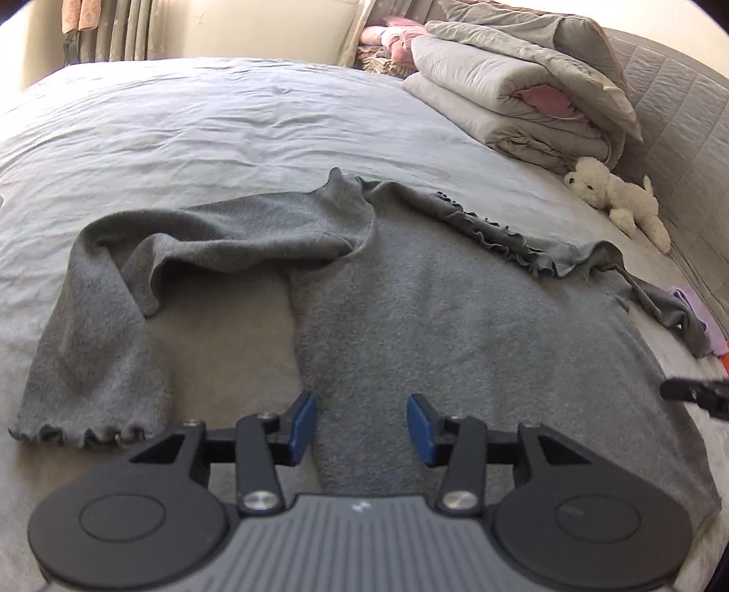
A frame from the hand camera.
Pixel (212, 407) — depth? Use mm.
About 149 mm
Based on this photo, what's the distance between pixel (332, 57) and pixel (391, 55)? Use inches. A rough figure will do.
About 25 in
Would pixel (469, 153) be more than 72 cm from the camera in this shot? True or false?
False
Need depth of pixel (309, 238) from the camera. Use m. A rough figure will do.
About 0.22 m
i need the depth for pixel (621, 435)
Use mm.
About 180 mm
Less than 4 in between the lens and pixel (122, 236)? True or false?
False
